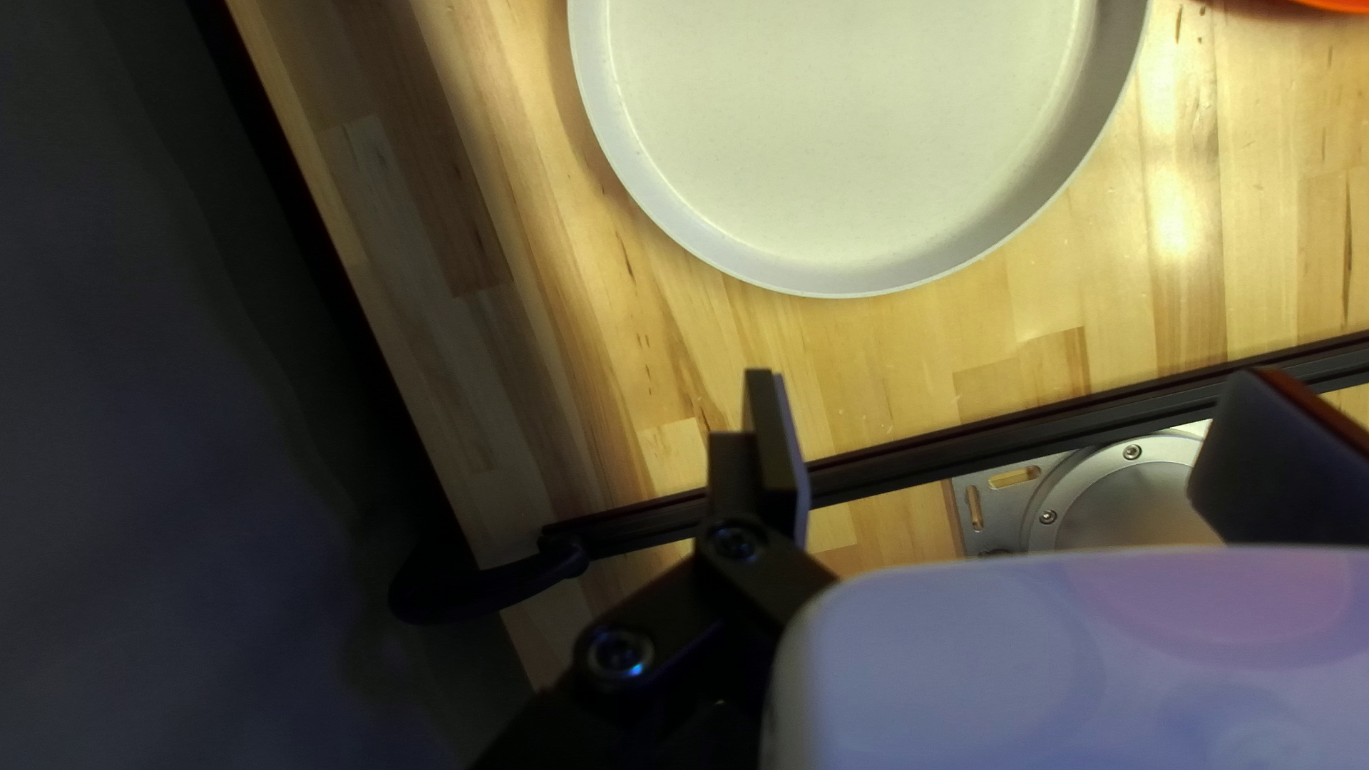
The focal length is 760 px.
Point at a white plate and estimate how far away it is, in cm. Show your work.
Location: (843, 137)
Opposite edges: (603, 148), (1091, 148)
Span in pixels = 1091 - 603 = 488 px
True span ~ 22.5 cm
Depth = focal length * true span / span in pixels = 760 * 22.5 / 488 = 35.0 cm
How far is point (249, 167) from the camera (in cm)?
46.5
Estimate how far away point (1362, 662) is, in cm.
6.7
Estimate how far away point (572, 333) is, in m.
0.41
